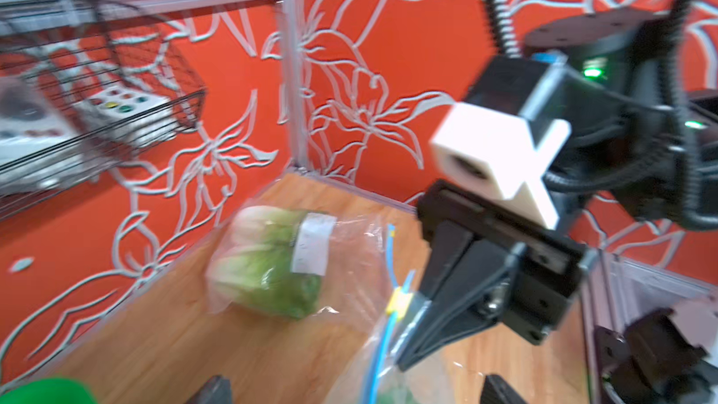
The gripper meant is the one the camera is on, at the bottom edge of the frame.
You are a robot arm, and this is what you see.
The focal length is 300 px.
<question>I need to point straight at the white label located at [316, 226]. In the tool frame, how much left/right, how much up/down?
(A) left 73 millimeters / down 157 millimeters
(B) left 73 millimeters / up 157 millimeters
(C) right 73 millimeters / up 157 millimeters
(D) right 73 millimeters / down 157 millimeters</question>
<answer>A</answer>
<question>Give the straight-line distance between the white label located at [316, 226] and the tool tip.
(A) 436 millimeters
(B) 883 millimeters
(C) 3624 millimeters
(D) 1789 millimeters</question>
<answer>A</answer>
